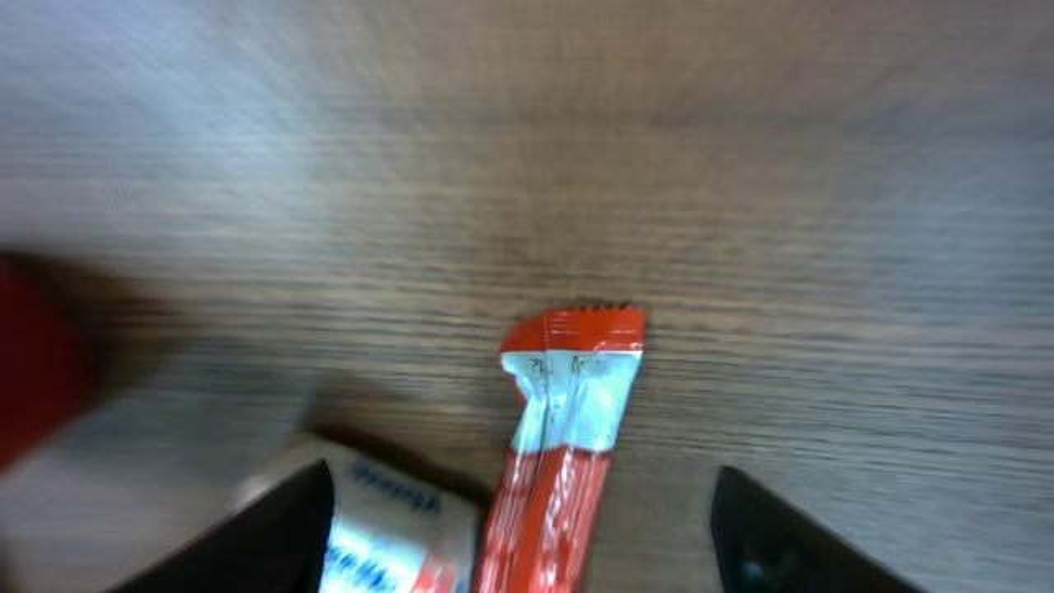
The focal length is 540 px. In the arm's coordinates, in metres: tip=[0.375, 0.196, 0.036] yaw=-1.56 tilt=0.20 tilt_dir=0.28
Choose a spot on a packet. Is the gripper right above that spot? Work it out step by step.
Packet: pixel (572, 376)
Spot straight below the gripper: (527, 424)
Error right in the image ≈ 0.009 m
Error up in the image ≈ 0.012 m
Image right, in the arm's axes = (cos(yaw), sin(yaw)) = (cos(-1.56), sin(-1.56)) = (0.011, -1.000)
Image up, in the arm's axes = (-sin(yaw), cos(yaw)) = (1.000, 0.011)
Move = error right × image right + error up × image up = 0.009 × (0.011, -1.000) + 0.012 × (1.000, 0.011) = (0.012, -0.009) m
Target = tip + move = (0.375, 0.196) + (0.012, -0.009) = (0.387, 0.187) m
Distance to move = √(0.012² + (-0.009)²) = 0.015 m
Lined up (within 0.02 m)? 0.015 < 0.02, so yes
